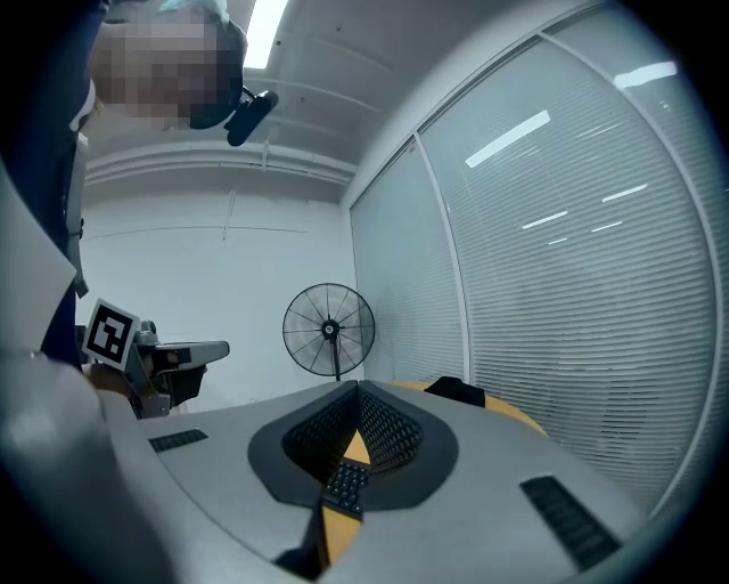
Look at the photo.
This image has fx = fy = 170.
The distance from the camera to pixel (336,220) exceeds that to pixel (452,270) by 1.1 meters.
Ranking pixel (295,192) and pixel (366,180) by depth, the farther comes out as pixel (295,192).
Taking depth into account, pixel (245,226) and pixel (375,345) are 1.7 meters apart.
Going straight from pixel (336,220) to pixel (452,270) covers 1.6 meters.
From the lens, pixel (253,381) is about 1.3 meters away.
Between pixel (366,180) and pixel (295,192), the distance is 0.9 meters.
